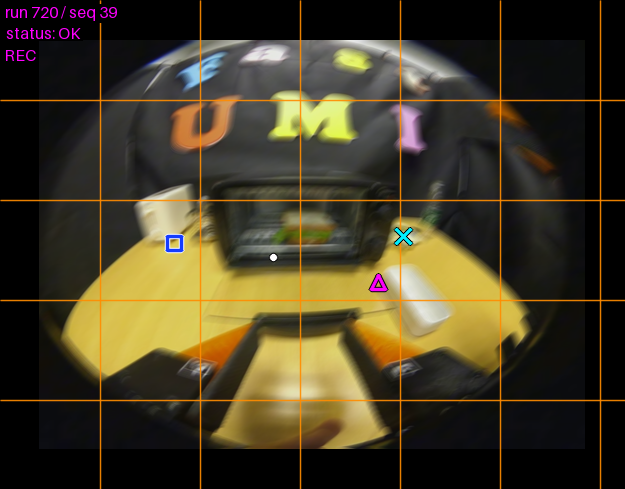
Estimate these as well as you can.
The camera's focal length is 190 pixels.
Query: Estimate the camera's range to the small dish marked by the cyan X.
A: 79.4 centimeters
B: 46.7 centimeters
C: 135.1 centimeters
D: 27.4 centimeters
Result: B
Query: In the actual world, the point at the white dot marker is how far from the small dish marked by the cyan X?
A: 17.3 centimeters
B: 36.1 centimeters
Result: B
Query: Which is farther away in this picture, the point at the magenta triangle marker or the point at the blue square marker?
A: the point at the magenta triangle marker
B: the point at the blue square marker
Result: B
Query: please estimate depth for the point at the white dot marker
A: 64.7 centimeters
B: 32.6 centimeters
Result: B
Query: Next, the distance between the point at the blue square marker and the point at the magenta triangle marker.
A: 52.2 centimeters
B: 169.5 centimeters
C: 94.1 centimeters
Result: A
